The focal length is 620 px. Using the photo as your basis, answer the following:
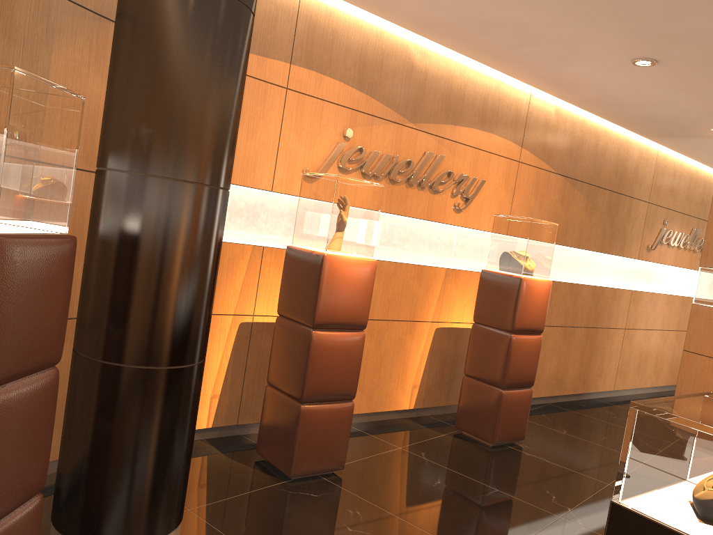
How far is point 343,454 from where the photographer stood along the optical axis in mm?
4206

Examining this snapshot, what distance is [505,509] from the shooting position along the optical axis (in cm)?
409

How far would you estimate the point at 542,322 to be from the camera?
215 inches

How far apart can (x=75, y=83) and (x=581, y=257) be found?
575 centimetres

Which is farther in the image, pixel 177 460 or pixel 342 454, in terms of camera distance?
pixel 342 454

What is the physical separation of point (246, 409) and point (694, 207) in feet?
24.0

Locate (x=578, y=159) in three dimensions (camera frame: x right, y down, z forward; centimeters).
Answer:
(246, -119, 685)

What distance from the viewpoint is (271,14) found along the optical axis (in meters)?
4.27

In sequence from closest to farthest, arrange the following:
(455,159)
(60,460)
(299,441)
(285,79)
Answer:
(60,460), (299,441), (285,79), (455,159)

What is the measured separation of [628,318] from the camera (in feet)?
26.6

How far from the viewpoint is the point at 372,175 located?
16.6 ft

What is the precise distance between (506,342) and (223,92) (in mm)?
3428

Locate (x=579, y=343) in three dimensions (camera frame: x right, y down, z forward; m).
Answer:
(2.69, 0.92, 7.43)

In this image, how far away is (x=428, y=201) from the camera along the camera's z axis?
216 inches

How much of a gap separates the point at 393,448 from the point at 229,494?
1.62m

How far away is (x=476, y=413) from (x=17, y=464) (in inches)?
160

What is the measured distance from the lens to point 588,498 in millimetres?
4521

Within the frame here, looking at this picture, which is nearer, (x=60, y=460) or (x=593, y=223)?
(x=60, y=460)

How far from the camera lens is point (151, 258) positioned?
8.82 ft

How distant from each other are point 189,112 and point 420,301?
3.36 meters

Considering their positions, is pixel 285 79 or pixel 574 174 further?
pixel 574 174

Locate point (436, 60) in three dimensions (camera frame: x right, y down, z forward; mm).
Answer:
(692, -1782, 5312)

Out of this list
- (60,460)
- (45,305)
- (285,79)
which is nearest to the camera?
(45,305)
